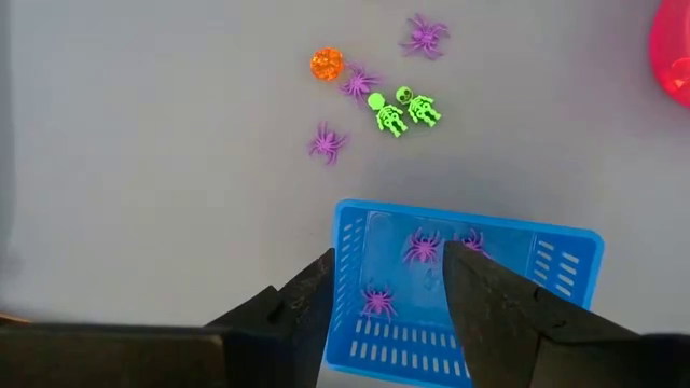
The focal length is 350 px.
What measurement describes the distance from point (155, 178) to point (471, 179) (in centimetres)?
25.1

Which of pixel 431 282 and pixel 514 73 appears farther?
pixel 431 282

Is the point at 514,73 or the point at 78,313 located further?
the point at 78,313

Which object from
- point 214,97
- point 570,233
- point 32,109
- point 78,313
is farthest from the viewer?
point 78,313

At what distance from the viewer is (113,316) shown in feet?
1.03

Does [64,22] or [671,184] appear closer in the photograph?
[671,184]

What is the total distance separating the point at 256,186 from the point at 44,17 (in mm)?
221

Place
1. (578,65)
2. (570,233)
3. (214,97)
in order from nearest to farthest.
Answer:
1. (570,233)
2. (578,65)
3. (214,97)

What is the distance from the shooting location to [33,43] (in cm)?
28.5

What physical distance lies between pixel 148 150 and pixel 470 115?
254mm

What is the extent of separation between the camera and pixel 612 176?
23.9 centimetres

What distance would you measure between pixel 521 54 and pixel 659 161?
11.8cm

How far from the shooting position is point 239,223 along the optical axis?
11.11 inches

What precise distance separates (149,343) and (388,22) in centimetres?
25.6

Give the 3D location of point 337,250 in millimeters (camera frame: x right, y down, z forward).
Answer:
(-6, 32, 211)

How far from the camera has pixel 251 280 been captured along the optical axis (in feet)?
0.95

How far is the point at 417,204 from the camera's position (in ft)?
0.85

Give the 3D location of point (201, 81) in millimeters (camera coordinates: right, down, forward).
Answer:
(-114, -90, 270)

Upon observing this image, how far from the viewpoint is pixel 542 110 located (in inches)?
9.41

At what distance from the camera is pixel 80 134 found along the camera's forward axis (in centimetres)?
29.0

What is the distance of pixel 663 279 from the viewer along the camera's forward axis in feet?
0.80

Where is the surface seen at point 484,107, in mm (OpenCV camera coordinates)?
(96, -63, 244)

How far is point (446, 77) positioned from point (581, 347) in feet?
0.74
